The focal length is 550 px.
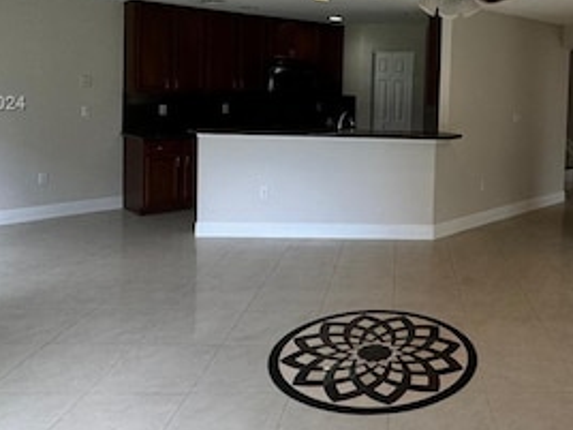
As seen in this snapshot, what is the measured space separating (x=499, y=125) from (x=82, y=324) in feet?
13.4

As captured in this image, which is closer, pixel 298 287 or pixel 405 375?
pixel 405 375

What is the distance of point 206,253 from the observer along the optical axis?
5106mm

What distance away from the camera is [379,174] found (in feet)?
16.9

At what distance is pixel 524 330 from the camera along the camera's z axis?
10.8ft

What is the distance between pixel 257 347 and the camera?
11.1 ft

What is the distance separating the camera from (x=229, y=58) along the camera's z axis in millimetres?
6860

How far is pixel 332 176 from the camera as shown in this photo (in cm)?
525

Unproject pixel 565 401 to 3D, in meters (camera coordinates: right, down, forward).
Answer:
(1.34, 0.88, 2.57)

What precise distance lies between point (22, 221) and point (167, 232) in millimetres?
1550

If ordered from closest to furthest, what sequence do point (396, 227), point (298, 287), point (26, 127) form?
point (298, 287) → point (396, 227) → point (26, 127)

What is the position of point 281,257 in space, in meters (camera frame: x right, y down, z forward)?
(0.02, 0.31, 4.88)

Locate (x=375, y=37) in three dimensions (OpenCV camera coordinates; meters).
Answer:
(1.33, -2.67, 7.87)

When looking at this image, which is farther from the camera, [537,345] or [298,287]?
[298,287]

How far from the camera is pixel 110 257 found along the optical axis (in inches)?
204

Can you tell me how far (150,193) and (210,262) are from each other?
191 centimetres

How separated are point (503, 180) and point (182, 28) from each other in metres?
4.05

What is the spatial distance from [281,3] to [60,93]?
244 centimetres

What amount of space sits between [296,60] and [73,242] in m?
3.29

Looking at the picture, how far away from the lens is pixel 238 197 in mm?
5511

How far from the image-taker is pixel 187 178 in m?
6.68

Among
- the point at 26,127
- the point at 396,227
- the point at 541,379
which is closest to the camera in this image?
the point at 541,379

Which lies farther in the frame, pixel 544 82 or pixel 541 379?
pixel 544 82
